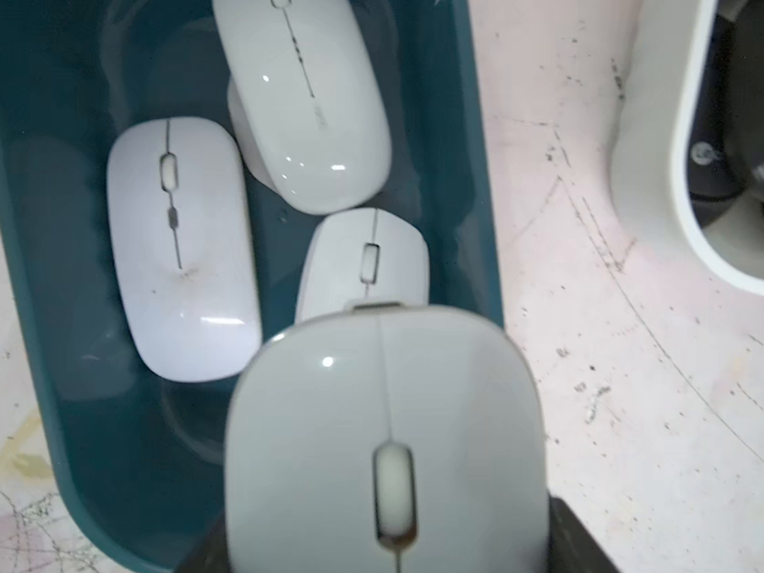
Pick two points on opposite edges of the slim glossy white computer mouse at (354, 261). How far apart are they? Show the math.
Actual span ≈ 5.6 cm
Opposite edges: (303, 269), (428, 251)
Apparent span = √((428 - 303)² + (269 - 251)²) = 126 px
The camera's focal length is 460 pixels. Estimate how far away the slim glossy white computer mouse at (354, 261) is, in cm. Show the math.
Depth = focal length × actual span / apparent span = 460 × 5.6 / 126 = 20.4 cm
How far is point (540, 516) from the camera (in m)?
0.079
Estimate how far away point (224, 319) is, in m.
0.202
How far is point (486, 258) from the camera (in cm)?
16.7
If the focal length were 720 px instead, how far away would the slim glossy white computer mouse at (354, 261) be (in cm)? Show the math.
Depth = focal length × actual span / apparent span = 720 × 5.6 / 126 = 32.0 cm
